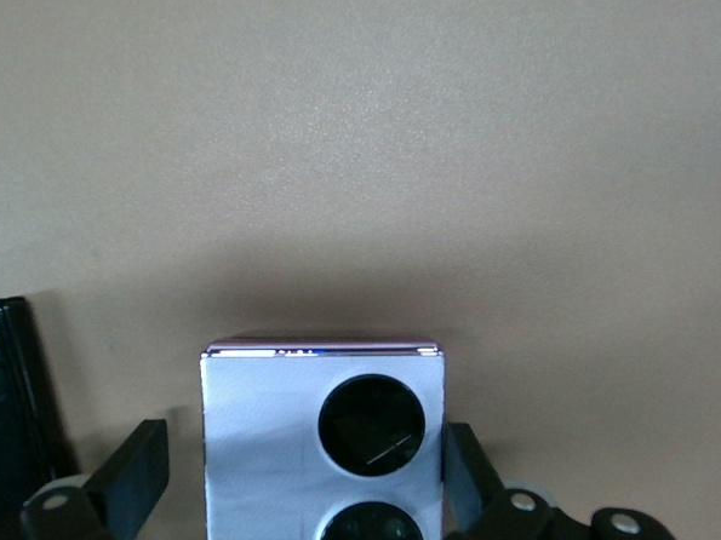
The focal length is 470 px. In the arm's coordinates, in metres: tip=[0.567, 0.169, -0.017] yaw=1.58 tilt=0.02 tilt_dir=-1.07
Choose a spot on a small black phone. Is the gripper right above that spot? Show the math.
Small black phone: pixel (6, 442)
Where the gripper would land: (307, 432)
Offset right in the image ~ -0.094 m
Offset up in the image ~ 0.007 m (measured in the arm's xy plane; from this camera angle, the point appears below the landing spot)
Image right, in the arm's axes = (cos(yaw), sin(yaw)) = (cos(1.58), sin(1.58)) = (-0.009, 1.000)
Image up, in the arm's axes = (-sin(yaw), cos(yaw)) = (-1.000, -0.009)
Move = offset right * image right + offset up * image up = -0.094 * (-0.009, 1.000) + 0.007 * (-1.000, -0.009) = (-0.006, -0.094) m
Goal = tip + move = (0.567, 0.169) + (-0.006, -0.094) = (0.561, 0.075) m
Distance to move = sqrt((-0.006)**2 + (-0.094)**2) = 0.094 m
Lined up (within 0.02 m)? 0.094 >= 0.02, so no
